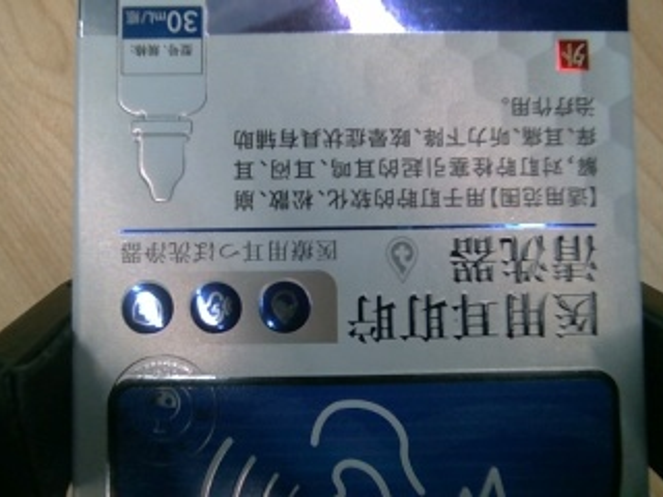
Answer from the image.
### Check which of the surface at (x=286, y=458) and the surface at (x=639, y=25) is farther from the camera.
surface at (x=639, y=25)

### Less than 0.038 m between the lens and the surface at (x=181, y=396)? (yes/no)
no

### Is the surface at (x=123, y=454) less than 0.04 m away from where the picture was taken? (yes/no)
no

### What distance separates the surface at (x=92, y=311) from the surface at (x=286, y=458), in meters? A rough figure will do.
0.04

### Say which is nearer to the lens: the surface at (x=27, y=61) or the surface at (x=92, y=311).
surface at (x=92, y=311)

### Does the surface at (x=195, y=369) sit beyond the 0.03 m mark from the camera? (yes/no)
yes

